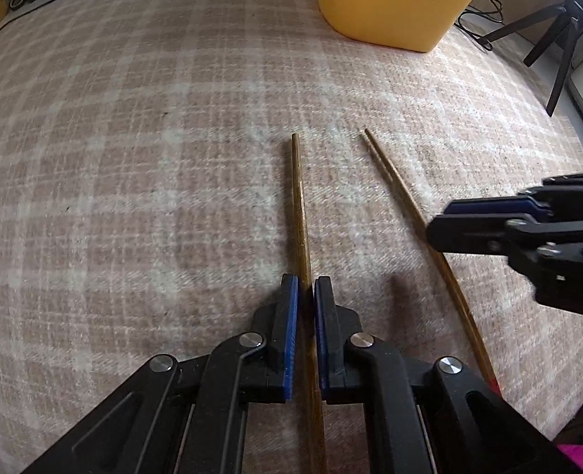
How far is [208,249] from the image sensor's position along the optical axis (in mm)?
130

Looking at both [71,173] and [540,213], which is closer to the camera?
[540,213]

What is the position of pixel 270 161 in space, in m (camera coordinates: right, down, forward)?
(-0.011, -0.041, 0.151)

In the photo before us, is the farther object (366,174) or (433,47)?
(433,47)

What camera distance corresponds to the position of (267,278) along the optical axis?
13.2 centimetres

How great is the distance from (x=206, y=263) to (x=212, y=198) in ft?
0.108

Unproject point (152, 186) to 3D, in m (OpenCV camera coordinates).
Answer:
(-0.072, -0.025, 0.134)

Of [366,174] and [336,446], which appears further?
[366,174]

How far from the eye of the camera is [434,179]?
0.556 feet

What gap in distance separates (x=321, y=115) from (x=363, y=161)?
40mm

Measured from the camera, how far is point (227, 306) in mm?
124

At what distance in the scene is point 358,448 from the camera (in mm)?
111

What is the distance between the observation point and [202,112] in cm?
15.4

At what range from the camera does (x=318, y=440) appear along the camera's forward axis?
0.357ft

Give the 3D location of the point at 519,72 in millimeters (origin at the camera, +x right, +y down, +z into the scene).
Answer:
(357, -250, 286)

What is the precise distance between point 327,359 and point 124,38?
26.0 centimetres

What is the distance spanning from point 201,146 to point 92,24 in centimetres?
20.6

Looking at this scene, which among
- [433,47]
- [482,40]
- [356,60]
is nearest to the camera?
[356,60]

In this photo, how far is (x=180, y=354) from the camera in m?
0.113

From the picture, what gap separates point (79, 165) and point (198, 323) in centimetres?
11.1

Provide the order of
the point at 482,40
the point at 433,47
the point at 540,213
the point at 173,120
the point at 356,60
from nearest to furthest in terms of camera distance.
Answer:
the point at 540,213 < the point at 173,120 < the point at 356,60 < the point at 433,47 < the point at 482,40

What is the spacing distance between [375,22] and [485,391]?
0.846 feet

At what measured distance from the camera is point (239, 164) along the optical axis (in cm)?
14.7
